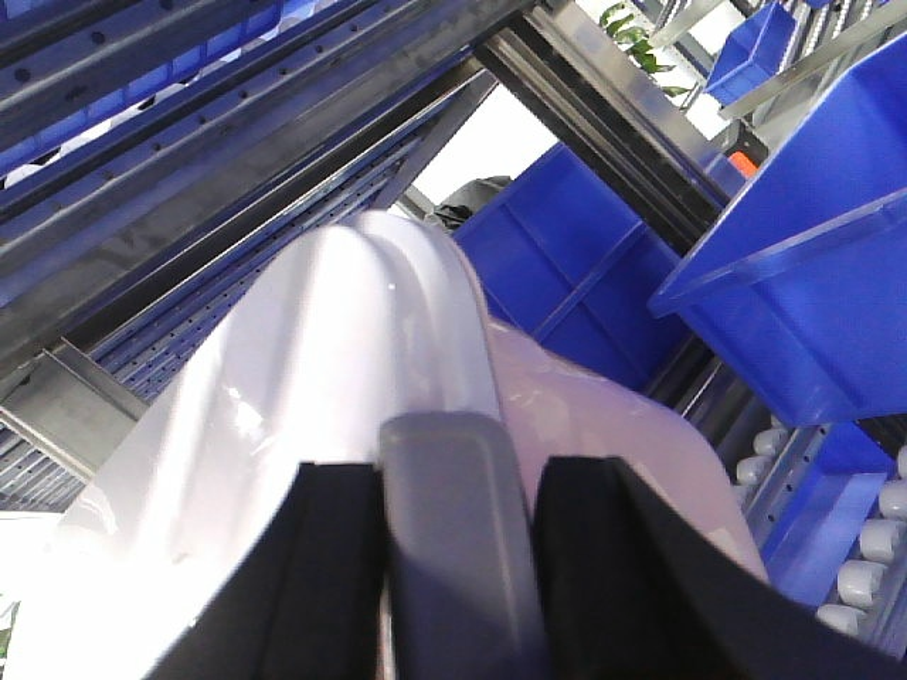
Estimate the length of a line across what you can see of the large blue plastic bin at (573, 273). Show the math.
Real size: about 30.8 cm
Edges: (497, 197), (662, 362)
Apparent size = sqrt((662 - 497)^2 + (362 - 197)^2) = 233 px
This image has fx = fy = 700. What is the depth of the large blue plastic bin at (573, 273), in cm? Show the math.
Depth = focal length * real size / apparent size = 700 * 30.8 / 233 = 92.5 cm
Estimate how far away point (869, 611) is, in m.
0.54
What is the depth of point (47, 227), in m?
0.45
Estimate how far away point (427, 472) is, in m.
0.10
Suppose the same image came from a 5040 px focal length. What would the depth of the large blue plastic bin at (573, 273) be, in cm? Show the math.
Depth = focal length * real size / apparent size = 5040 * 30.8 / 233 = 666.2 cm
